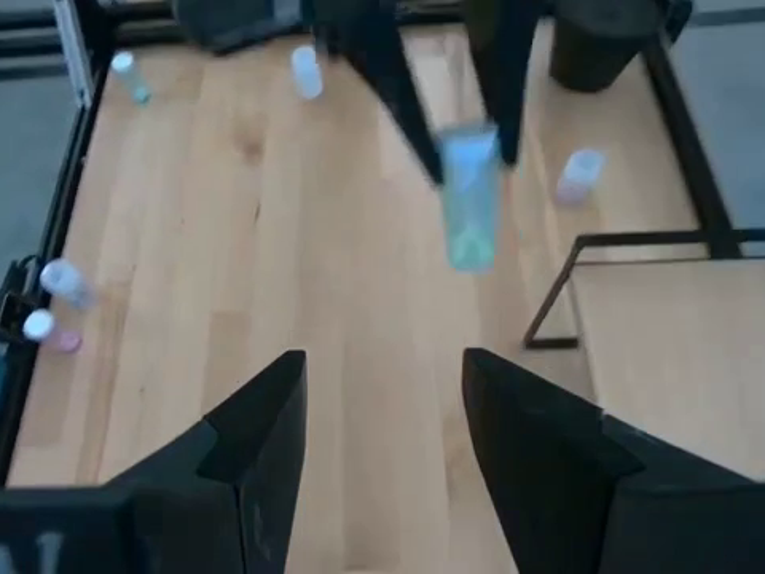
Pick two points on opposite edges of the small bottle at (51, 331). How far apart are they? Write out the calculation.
True size ≈ 6.2 cm
Edges: (26, 319), (79, 345)
Size in pixels = √((79 − 26)² + (345 − 319)²) = 59 px
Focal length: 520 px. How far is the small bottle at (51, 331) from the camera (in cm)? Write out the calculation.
Distance from the camera = focal length × true size ÷ size in pixels = 520 × 6.2 ÷ 59 = 54.6 cm
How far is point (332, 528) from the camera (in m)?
0.455
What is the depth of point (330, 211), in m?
0.594
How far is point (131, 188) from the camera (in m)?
0.635
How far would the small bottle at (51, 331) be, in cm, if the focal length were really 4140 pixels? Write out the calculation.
Distance from the camera = focal length × true size ÷ size in pixels = 4140 × 6.2 ÷ 59 = 435.1 cm
